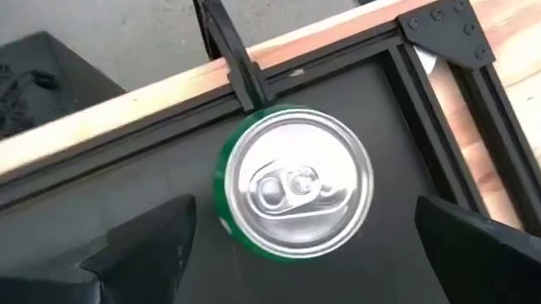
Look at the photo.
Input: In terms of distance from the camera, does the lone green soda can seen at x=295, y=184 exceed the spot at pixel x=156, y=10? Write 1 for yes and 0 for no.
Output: 0
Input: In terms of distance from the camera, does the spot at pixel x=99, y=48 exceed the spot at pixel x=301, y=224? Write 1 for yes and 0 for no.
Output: 1
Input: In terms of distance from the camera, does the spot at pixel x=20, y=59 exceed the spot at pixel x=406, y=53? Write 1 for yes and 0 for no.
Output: 1
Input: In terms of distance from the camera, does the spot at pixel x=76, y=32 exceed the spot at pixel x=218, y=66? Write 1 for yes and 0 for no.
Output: 1
